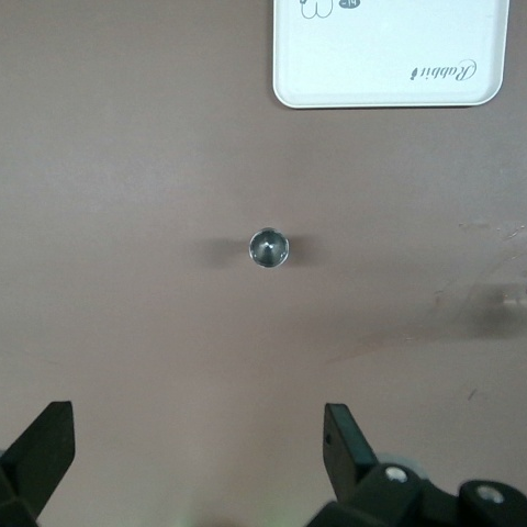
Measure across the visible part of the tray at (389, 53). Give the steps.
Physical size ≈ 31.1 cm
Edge pixels: (272, 54), (504, 54)
Size in the image = 504 - 272 = 232 px
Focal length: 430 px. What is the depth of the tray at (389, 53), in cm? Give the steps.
Distance from the camera = focal length × physical size / size in the image = 430 × 31.1 / 232 = 57.6 cm
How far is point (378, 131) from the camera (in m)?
0.597
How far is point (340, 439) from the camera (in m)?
0.129
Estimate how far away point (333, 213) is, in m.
0.617
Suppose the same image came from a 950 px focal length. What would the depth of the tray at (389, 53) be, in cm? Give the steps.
Distance from the camera = focal length × physical size / size in the image = 950 × 31.1 / 232 = 127.3 cm
